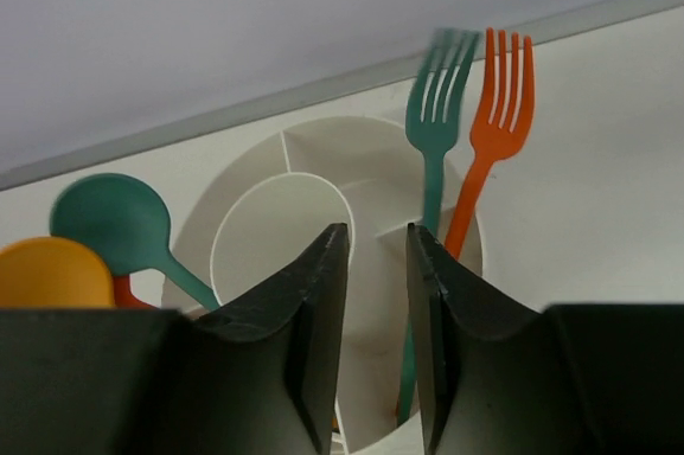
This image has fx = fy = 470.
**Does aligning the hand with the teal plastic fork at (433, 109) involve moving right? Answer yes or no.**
yes

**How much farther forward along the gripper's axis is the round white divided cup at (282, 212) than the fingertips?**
3.3 cm in the pointing direction.

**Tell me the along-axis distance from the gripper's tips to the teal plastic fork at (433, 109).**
Approx. 5.2 cm.

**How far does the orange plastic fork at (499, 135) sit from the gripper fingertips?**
The orange plastic fork at (499, 135) is 6.3 cm away.

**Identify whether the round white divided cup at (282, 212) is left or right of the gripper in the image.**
My answer: left.

